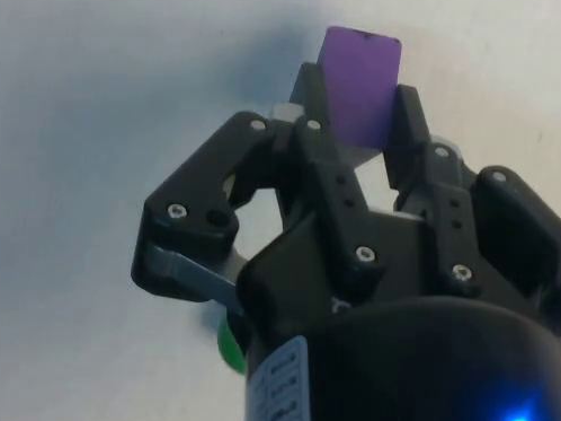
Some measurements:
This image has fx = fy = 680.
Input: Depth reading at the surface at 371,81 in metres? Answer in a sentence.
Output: I'd estimate 0.230 meters.
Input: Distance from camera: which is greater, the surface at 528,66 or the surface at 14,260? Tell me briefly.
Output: Looks like the surface at 14,260.
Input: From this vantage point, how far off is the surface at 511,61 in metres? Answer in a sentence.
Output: The camera is 0.309 meters from the surface at 511,61.
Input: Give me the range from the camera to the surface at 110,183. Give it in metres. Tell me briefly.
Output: Roughly 0.341 meters from the viewpoint.
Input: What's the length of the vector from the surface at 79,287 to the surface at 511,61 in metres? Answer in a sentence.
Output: They're about 0.253 meters apart.
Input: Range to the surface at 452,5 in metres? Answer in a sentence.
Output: The camera is 0.291 meters from the surface at 452,5.
